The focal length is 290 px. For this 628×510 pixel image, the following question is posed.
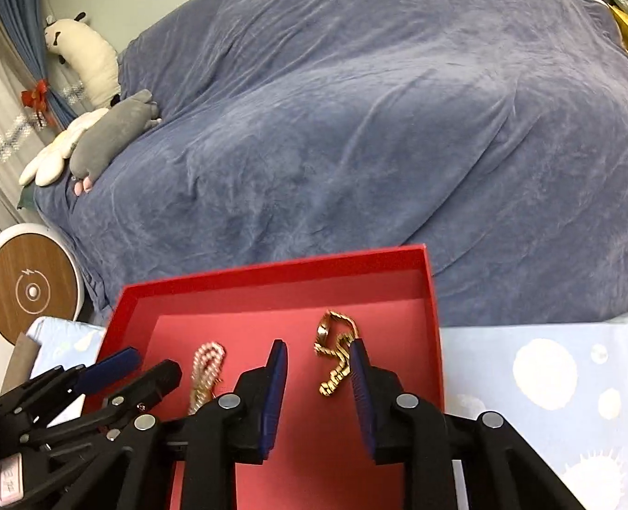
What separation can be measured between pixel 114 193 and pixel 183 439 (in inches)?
33.93

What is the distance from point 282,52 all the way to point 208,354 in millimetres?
835

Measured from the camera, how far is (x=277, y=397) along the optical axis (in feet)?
0.29

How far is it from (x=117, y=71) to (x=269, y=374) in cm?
170.0

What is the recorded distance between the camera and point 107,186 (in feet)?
2.31

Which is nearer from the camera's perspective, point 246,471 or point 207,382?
point 246,471

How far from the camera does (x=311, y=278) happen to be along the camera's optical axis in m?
0.17

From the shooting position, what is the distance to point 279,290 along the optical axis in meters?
0.19

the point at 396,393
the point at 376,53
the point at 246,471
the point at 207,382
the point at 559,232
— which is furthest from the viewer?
the point at 376,53

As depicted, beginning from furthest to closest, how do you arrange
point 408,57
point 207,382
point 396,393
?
point 408,57
point 207,382
point 396,393

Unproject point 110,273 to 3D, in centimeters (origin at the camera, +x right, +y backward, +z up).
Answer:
(-77.6, -89.0, -5.9)

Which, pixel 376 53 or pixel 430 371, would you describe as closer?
pixel 430 371

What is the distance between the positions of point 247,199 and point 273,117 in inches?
7.17

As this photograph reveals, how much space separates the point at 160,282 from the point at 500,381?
0.25m

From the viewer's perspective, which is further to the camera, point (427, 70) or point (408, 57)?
point (408, 57)

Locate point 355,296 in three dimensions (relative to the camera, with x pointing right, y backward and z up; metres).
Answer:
(0.026, -0.177, -0.026)

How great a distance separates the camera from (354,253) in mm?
153

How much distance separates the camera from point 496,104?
1.241 feet

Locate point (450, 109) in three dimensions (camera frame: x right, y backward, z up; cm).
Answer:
(23.3, -40.7, 25.5)

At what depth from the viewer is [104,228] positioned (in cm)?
75.1

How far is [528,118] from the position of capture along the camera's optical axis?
1.191 feet

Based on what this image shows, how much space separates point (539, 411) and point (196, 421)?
0.549ft

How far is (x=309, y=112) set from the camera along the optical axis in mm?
489
